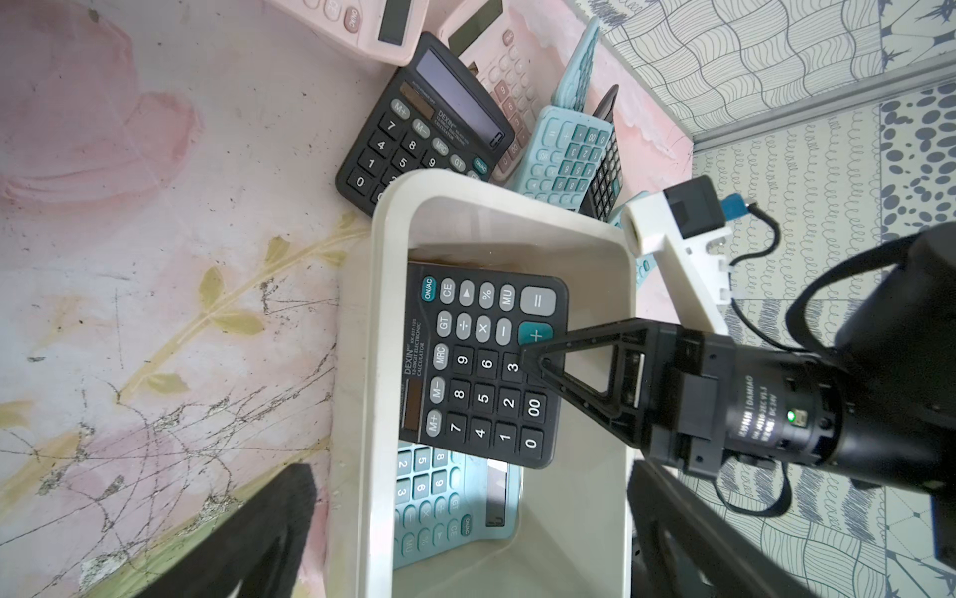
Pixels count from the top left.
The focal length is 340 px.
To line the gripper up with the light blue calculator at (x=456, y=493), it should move 0.014 m to the left and 0.202 m down.
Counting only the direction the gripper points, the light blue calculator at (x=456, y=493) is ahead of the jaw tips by 0.132 m.
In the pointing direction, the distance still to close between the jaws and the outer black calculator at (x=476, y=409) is 0.106 m.
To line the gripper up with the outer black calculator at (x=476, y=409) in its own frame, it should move 0.003 m to the right and 0.081 m down.
